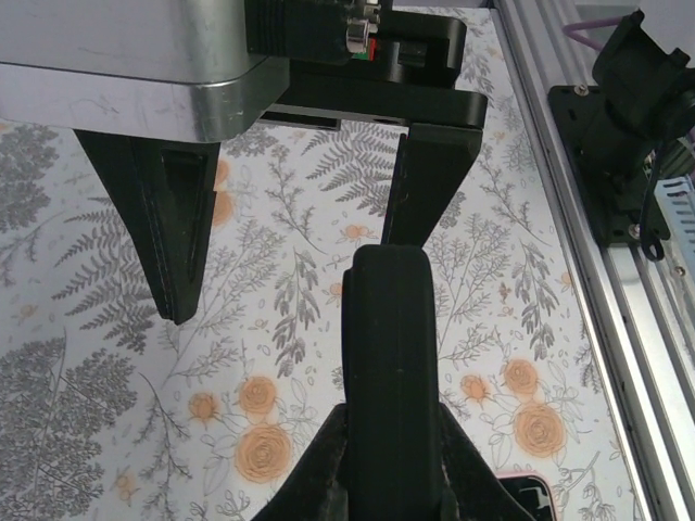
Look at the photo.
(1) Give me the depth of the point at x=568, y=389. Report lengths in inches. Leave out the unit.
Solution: 14.1
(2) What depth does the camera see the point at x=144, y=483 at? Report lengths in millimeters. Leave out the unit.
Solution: 326
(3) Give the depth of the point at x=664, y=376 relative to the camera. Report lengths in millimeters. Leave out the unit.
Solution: 361
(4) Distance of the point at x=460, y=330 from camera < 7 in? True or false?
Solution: False.
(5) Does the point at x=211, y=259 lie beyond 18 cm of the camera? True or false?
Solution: True.
